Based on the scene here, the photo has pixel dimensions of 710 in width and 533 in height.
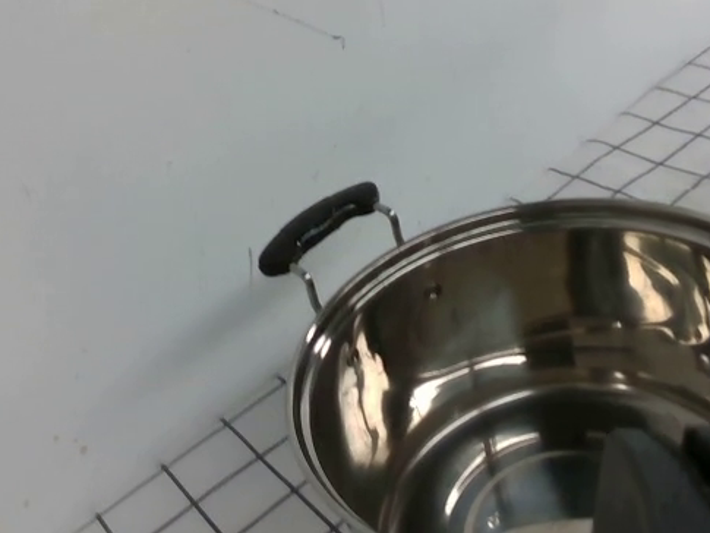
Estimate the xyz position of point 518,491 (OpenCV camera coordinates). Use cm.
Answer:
(8.8, 12.1, 48.0)

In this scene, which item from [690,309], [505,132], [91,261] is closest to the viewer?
[690,309]

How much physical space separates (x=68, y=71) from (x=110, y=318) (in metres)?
0.148

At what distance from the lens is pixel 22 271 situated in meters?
0.467

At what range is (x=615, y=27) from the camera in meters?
0.715

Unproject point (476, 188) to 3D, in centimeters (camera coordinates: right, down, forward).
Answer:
(9.3, -6.0, 68.6)

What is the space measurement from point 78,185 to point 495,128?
12.95 inches

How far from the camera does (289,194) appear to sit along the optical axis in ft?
1.857

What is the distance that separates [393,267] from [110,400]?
200 millimetres

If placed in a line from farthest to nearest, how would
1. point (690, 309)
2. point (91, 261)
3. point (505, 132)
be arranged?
point (505, 132) > point (91, 261) > point (690, 309)

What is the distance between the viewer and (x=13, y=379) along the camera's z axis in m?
0.488

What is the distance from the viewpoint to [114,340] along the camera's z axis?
0.521m

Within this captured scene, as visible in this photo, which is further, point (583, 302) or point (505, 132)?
point (505, 132)

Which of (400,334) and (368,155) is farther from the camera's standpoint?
(368,155)

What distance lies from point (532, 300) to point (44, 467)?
0.300 m

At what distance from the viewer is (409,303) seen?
47.3 centimetres

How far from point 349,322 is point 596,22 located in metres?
0.380

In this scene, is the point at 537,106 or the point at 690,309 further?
the point at 537,106

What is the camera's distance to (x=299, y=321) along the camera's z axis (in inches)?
24.32

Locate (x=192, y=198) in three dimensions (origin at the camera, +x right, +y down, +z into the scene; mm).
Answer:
(-96, -40, 519)

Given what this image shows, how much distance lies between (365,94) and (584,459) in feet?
0.857

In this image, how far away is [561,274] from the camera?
1.545 feet

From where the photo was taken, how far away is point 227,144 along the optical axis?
52.1 cm
